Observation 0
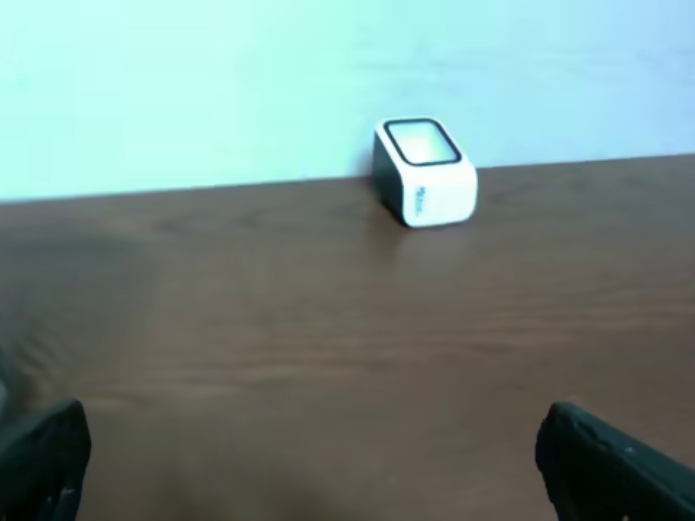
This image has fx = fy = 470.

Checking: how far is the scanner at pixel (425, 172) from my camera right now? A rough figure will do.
19 in or so.
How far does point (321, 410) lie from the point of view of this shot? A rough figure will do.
Maybe 12 in.
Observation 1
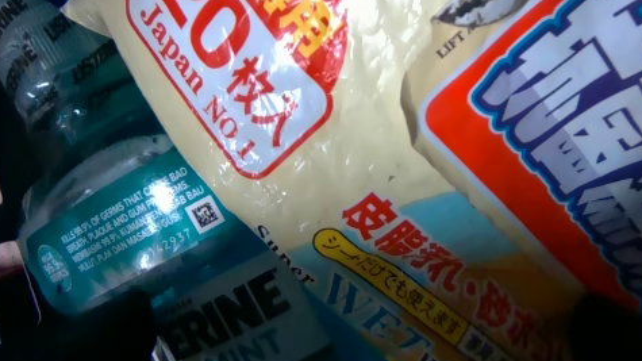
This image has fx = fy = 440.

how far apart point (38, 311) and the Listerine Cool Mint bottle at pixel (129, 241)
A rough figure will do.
The distance is about 3 in.
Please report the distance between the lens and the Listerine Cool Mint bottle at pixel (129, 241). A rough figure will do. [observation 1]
I'd say 3 in.
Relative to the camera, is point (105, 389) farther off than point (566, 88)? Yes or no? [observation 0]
no
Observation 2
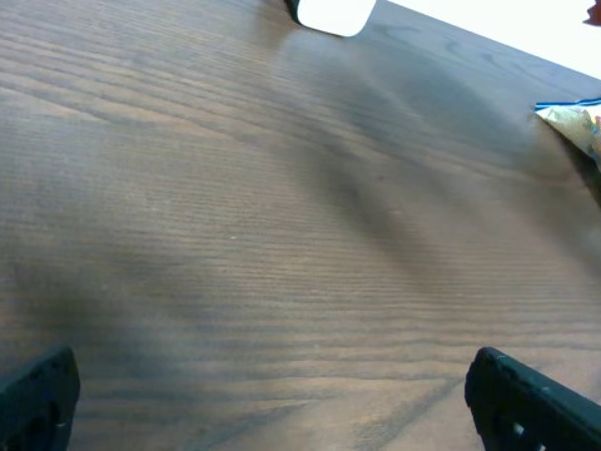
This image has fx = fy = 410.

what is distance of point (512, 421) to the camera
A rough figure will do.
The camera is 3 in from point (512, 421).
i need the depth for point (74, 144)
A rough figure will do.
About 9 in from the camera.
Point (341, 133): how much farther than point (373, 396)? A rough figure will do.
It's 5 in deeper.
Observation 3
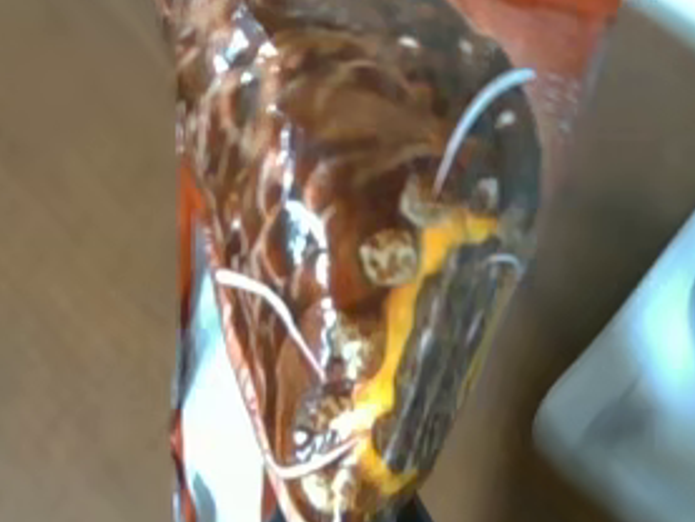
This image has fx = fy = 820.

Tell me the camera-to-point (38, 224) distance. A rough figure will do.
10 in, roughly.
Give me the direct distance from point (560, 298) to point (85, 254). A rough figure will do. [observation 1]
About 4 in apart.
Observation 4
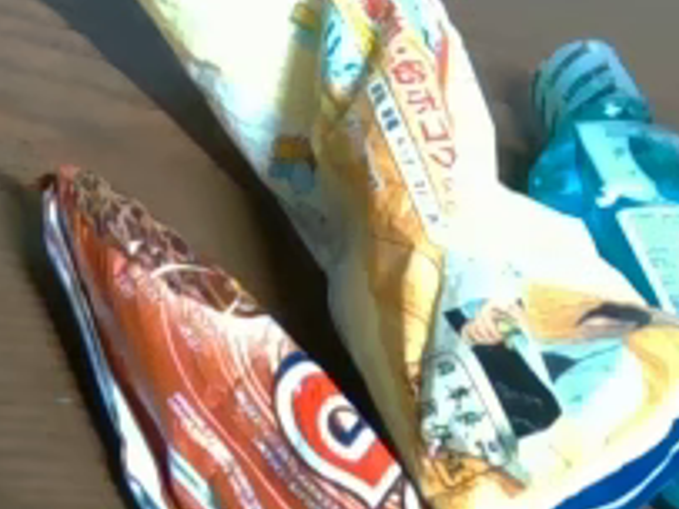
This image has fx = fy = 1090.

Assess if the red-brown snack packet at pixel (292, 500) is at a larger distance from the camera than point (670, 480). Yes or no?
no
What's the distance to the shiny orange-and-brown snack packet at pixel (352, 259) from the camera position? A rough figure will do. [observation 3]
Approximately 3 in.
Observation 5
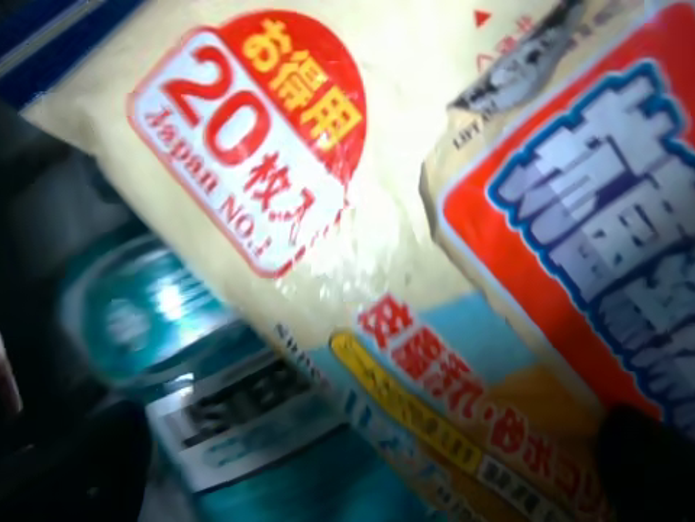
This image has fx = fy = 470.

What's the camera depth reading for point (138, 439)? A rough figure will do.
That's 4 in.
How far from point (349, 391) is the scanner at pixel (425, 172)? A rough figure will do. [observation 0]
I'd say 10 in.
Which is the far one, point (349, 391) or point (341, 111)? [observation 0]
Point (341, 111), I'd say.
